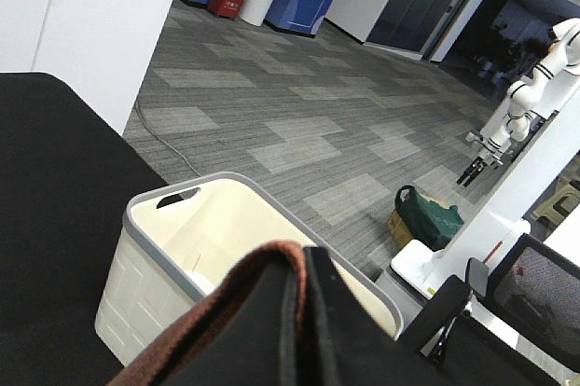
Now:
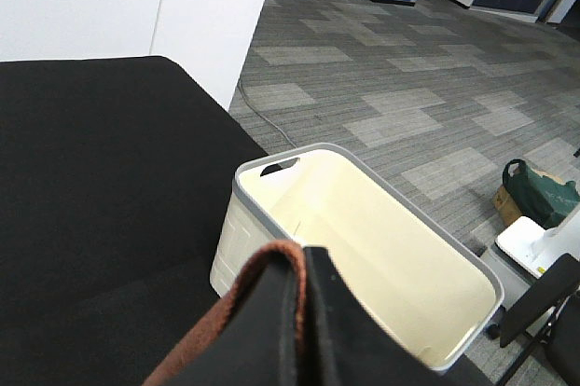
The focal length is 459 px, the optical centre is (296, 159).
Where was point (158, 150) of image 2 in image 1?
[36, 178]
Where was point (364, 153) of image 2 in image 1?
[267, 179]
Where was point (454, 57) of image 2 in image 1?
[351, 88]
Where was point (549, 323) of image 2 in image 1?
[440, 343]
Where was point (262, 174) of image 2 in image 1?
[158, 206]
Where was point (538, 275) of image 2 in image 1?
[429, 296]
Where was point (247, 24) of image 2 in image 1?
[146, 45]
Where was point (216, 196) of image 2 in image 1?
[105, 230]
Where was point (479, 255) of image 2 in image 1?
[375, 278]
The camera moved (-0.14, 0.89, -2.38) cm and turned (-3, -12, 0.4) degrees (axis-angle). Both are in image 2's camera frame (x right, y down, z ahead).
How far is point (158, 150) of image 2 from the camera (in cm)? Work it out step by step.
Same point in image 1: (36, 178)
Lens distortion: small
Without the rotation = (36, 178) rotated by (3, 12, -0.4) degrees = (151, 155)
Shift in x = 151 - 158 = -7 px, too small to triangulate
Depth by eye ≈ 93.7 cm
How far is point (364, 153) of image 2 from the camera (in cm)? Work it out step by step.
Same point in image 1: (267, 179)
Lens distortion: small
Without the rotation = (267, 179) rotated by (3, 12, -0.4) degrees = (364, 155)
Shift in y = 155 - 153 = 2 px, too small to triangulate
Depth by eye ≈ 267.4 cm
